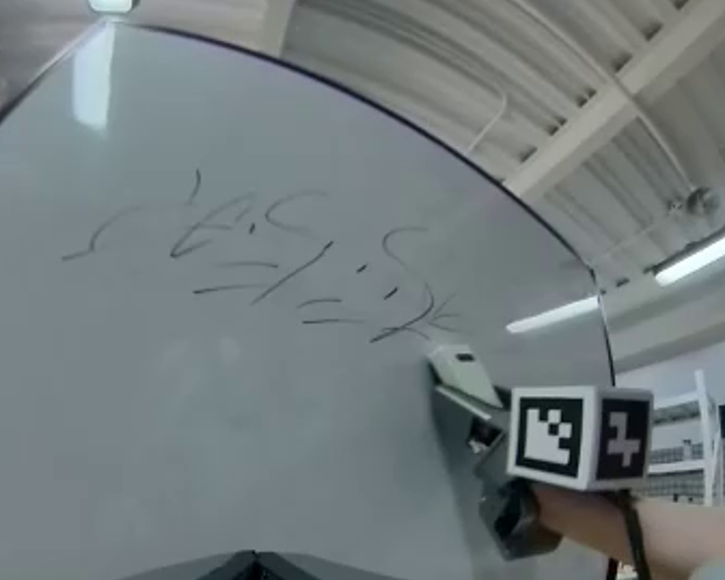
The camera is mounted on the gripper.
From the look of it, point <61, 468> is 5.4 inches from the camera.
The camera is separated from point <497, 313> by 20.1 inches.
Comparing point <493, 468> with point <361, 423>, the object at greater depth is point <361, 423>.
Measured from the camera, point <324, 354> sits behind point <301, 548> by 3.9 inches.
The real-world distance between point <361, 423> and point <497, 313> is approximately 12.2 inches.
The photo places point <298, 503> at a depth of 8.9 inches.
